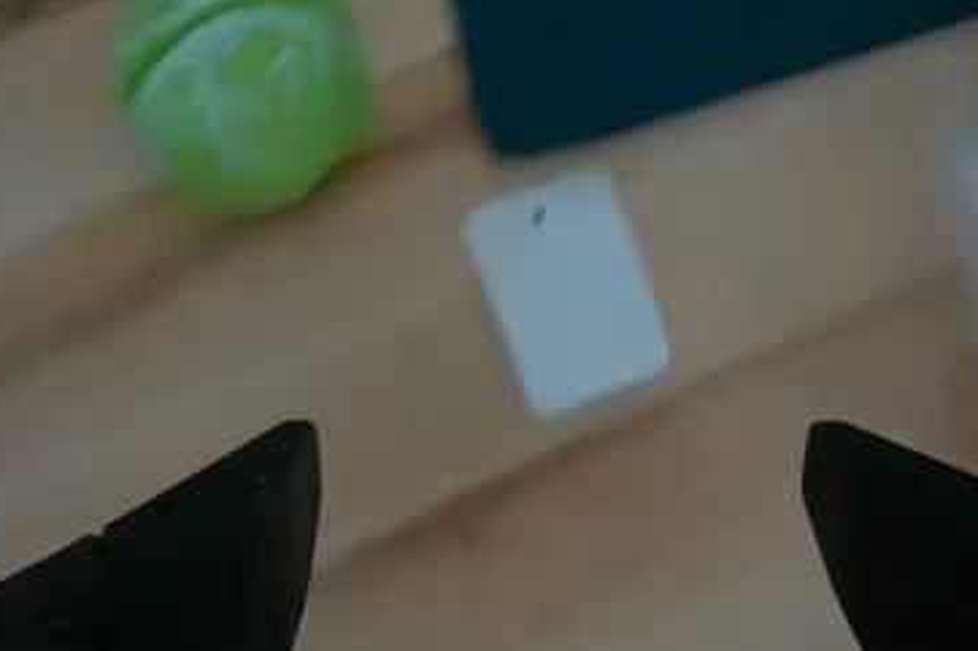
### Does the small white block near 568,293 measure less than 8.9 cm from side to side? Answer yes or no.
Yes.

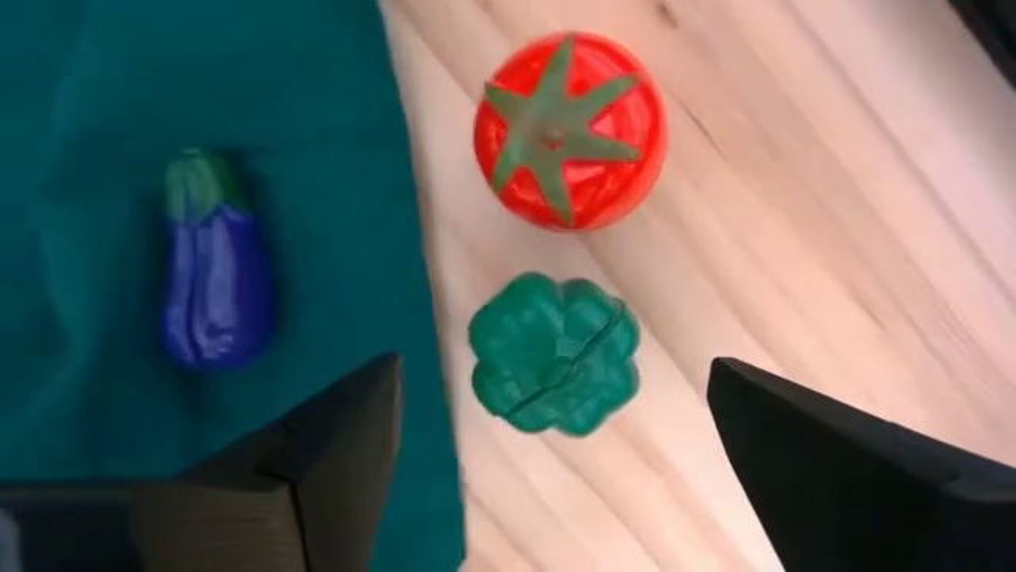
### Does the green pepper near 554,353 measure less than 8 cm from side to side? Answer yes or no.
Yes.

